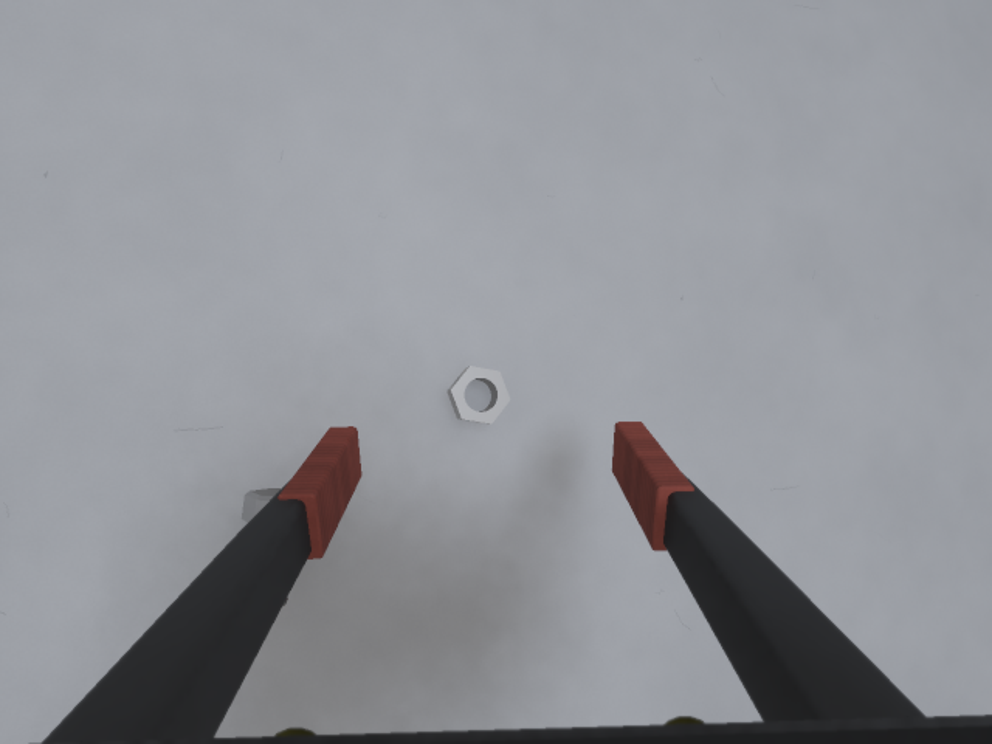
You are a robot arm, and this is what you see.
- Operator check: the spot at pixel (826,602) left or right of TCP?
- right
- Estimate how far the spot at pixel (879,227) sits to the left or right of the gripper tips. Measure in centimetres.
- right: 19.3 cm
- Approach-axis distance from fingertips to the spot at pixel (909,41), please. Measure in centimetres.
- 15.8 cm
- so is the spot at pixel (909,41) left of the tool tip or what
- no
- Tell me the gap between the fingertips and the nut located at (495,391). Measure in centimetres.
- 3.8 cm
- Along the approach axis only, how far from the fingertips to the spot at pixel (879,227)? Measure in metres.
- 0.114 m
